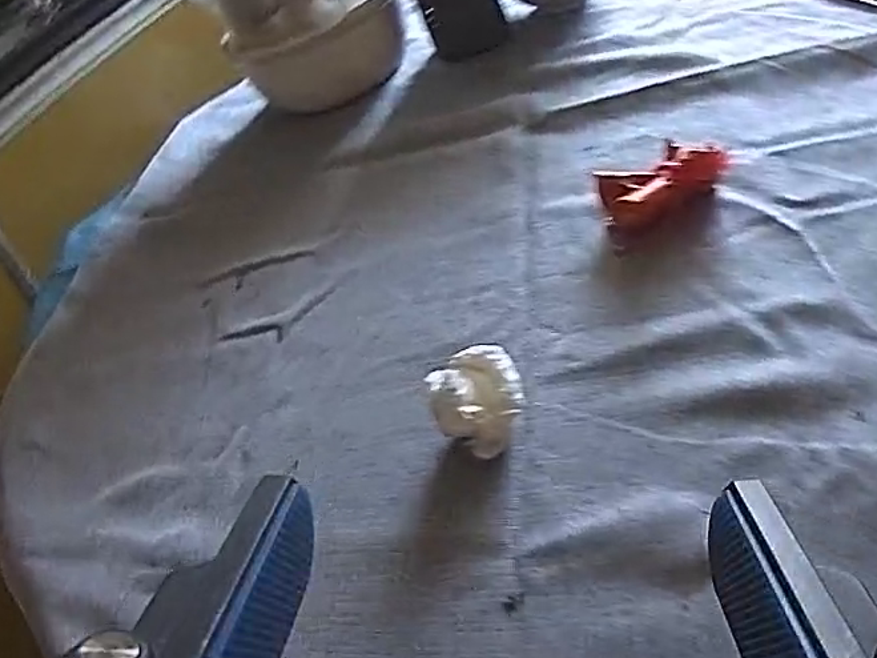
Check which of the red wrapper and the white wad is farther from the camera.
red wrapper
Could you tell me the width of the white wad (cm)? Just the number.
4.0
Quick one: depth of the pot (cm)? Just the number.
65.7
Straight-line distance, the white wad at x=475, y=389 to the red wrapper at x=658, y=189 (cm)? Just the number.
15.7
